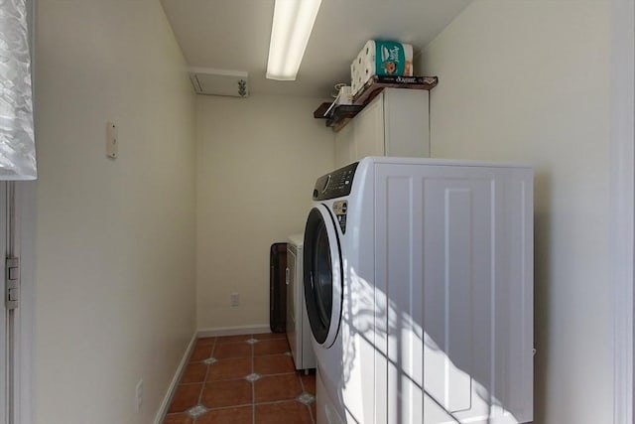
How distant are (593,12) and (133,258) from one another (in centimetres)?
201

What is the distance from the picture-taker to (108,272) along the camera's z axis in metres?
1.09

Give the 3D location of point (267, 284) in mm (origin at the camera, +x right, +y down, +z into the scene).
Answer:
(-499, 722, 2959)

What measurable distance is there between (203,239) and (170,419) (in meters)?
1.47

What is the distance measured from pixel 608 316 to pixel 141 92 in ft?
6.79

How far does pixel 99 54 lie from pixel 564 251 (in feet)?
6.08

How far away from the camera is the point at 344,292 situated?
3.37 ft

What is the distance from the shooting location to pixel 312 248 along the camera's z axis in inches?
60.8

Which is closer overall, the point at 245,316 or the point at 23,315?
the point at 23,315

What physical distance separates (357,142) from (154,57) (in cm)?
147

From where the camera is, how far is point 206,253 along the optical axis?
286 centimetres

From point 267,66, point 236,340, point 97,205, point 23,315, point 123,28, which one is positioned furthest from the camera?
point 236,340

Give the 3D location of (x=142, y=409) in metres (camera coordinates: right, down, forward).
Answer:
(-0.83, 0.94, 1.42)

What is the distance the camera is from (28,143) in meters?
0.50

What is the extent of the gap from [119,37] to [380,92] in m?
1.43

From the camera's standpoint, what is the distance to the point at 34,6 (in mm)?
714

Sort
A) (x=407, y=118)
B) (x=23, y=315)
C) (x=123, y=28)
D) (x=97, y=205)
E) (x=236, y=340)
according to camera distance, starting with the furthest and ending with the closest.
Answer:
1. (x=236, y=340)
2. (x=407, y=118)
3. (x=123, y=28)
4. (x=97, y=205)
5. (x=23, y=315)

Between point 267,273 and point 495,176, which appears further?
point 267,273

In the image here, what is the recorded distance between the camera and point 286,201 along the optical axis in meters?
2.99

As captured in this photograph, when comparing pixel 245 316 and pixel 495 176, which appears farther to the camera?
pixel 245 316

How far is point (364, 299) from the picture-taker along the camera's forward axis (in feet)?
3.21

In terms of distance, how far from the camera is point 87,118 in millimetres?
945

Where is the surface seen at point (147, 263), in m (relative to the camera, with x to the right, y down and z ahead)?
(-0.86, 0.26, 1.49)
